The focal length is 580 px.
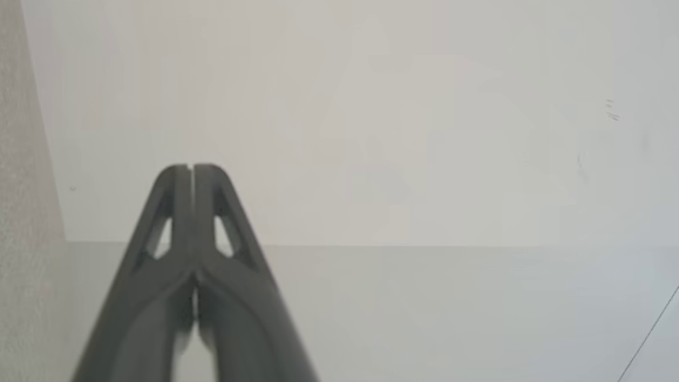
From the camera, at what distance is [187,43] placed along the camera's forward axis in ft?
1.629

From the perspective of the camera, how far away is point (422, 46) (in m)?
0.529

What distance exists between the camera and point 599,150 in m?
0.638

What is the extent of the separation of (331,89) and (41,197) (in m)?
0.278

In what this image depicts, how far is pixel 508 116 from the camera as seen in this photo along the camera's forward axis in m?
0.593

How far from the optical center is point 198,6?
0.475 metres

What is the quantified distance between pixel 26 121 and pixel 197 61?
0.574 feet

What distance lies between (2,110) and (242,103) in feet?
0.808

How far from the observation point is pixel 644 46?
1.863 ft

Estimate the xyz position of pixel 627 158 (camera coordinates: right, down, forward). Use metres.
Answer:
(0.284, -0.035, 0.650)

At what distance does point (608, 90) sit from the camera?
591 mm

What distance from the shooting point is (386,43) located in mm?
522

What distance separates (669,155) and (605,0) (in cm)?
20.0

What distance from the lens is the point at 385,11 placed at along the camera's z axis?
503mm

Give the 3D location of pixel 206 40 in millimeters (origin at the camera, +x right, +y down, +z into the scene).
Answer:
(-116, -135, 495)

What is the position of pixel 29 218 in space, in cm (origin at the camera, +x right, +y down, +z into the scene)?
(-22.8, 2.3, 39.4)
